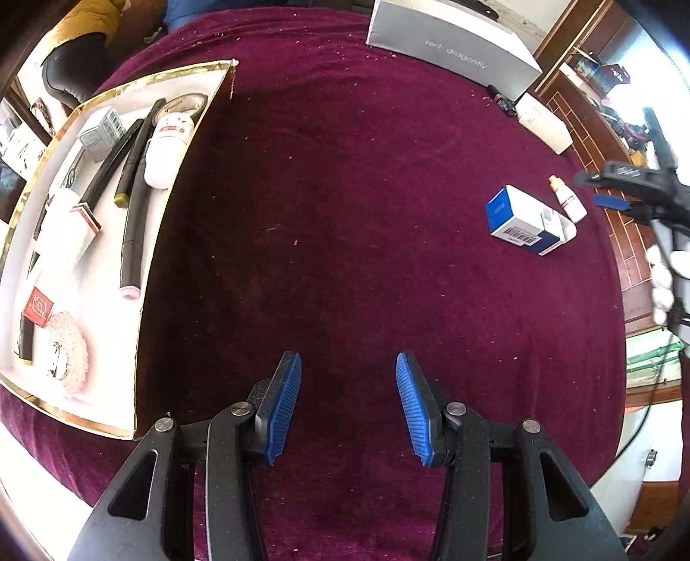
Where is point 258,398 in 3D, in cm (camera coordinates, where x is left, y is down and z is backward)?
(3.0, 3.7, -8.3)

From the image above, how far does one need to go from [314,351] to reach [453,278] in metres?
0.11

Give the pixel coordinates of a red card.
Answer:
(39, 307)

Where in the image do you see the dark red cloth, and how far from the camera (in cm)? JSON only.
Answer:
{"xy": [345, 216], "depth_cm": 17.6}

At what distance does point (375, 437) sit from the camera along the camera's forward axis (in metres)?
0.14

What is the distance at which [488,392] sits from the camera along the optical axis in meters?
0.16

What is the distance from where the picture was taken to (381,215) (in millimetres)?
181

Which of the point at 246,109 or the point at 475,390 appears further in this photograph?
the point at 246,109

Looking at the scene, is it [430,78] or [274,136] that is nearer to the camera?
[274,136]

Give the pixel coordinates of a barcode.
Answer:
[101,132]

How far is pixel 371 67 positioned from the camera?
9.76 inches

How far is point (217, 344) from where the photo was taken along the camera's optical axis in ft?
0.46

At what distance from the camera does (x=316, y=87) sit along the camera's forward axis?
21.6 centimetres

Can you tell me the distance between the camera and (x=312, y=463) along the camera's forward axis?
129mm

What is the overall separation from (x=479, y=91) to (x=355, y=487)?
50.0 cm

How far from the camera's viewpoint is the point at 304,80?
21.8 centimetres

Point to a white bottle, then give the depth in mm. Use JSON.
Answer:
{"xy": [166, 145], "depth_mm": 140}

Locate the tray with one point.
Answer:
(142, 276)

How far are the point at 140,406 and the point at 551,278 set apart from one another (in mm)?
329

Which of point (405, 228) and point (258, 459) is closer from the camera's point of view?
point (258, 459)

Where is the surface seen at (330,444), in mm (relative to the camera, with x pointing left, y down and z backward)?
(8, 89, -134)

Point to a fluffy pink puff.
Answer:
(70, 350)

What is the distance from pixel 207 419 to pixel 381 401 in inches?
4.08
